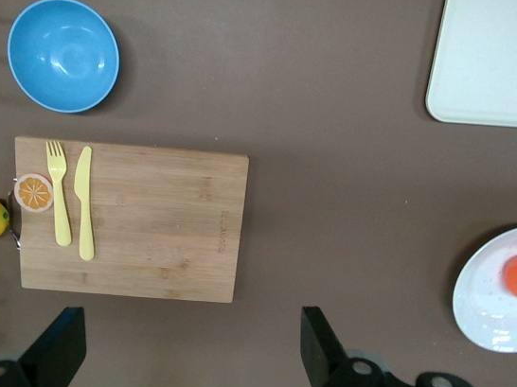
Question: To tow the plate at (484, 305) toward the nearer side edge of the picture, do you pull it right?
Answer: Yes

Question: Of the two sideways gaps around the plate at (484, 305), is the gap to the left border the smaller one?
Answer: No

